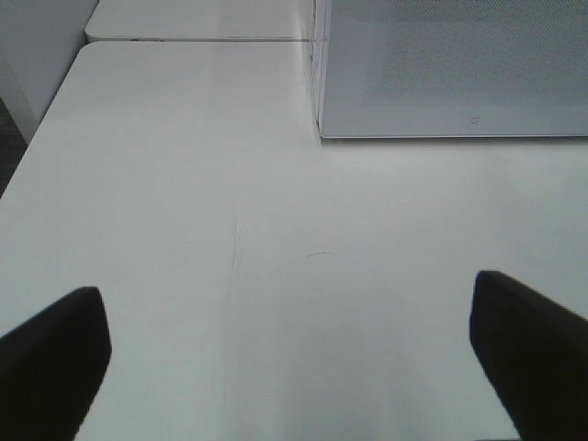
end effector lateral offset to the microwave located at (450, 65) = right by 6.6 inches
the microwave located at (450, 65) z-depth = 18.5 inches
